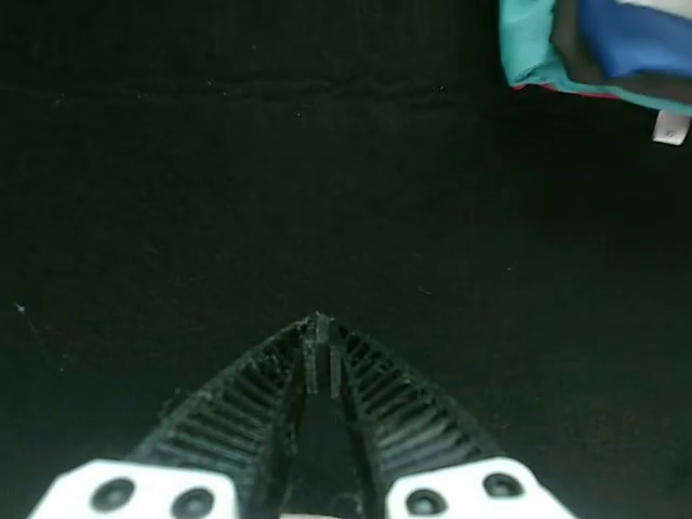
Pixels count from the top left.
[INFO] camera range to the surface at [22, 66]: 23.4 centimetres.
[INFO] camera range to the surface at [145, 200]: 23.9 centimetres.
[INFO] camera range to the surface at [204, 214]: 24.0 centimetres.
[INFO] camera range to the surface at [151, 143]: 23.8 centimetres.
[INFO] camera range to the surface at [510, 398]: 24.7 centimetres.
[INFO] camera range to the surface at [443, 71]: 23.7 centimetres.
